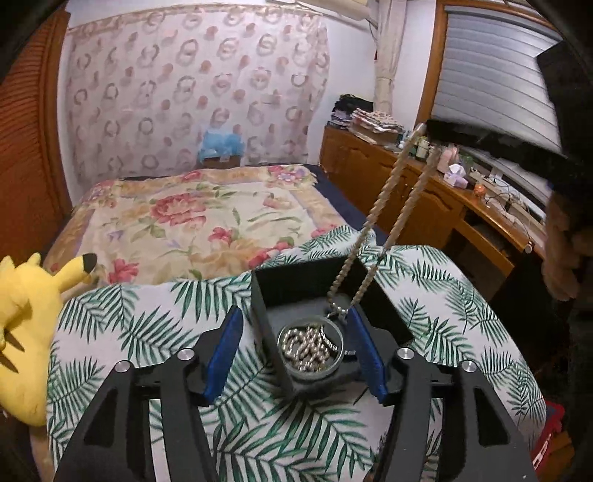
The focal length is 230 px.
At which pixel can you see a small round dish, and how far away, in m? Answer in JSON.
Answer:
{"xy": [310, 350], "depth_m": 0.216}

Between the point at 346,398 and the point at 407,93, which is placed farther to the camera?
the point at 407,93

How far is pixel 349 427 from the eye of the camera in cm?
16.5

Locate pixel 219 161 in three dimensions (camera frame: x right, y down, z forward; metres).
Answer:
(-0.597, -0.714, 1.612)

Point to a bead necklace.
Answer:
[399,227]

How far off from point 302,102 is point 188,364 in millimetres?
2113

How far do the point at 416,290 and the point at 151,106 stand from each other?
1991mm

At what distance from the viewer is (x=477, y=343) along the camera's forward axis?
0.811 feet

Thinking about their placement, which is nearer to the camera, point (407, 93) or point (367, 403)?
point (367, 403)

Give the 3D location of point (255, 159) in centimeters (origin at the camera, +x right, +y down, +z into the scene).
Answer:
(-37.0, -82.8, 190.3)

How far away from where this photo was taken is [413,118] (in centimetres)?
149.4

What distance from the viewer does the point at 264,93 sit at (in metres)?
1.555

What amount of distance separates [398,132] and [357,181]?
536 mm

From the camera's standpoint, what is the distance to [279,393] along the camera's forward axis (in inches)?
7.30

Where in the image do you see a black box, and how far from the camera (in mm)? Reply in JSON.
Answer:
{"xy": [267, 319], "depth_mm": 185}

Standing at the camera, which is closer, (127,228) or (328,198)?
(127,228)

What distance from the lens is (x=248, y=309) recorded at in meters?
0.254

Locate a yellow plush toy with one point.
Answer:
[26, 326]

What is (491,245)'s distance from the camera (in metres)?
0.847

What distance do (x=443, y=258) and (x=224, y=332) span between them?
44.8cm

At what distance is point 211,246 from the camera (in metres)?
0.733

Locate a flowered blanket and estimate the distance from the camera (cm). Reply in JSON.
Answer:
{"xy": [193, 226], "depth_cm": 81.0}
